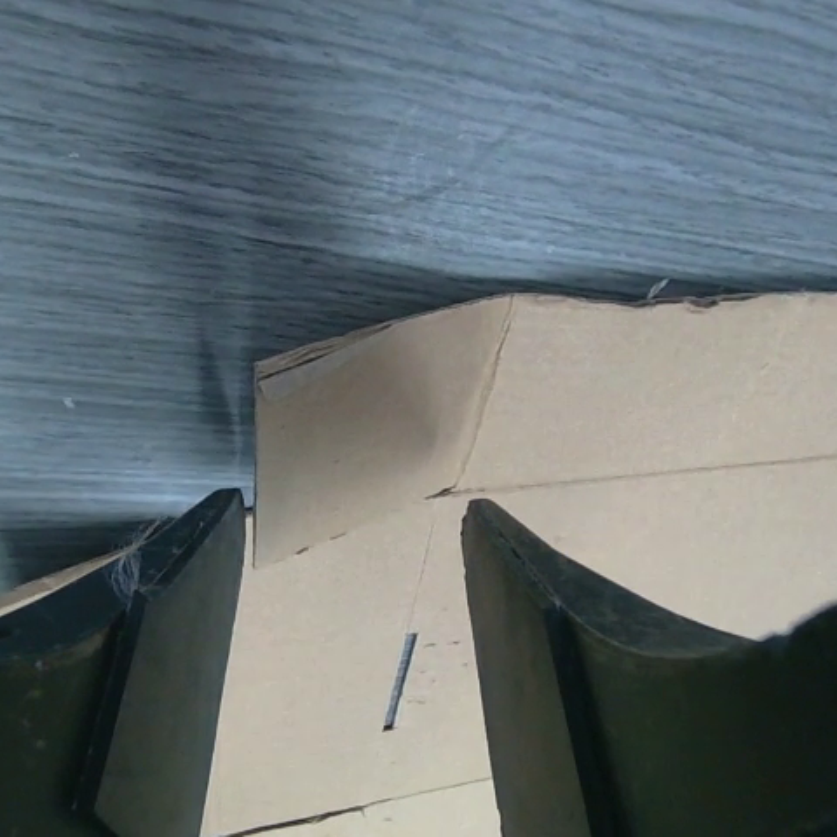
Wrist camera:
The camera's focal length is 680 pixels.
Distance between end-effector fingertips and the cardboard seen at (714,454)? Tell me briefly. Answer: The distance from the fingertips to the cardboard seen at (714,454) is 116 millimetres.
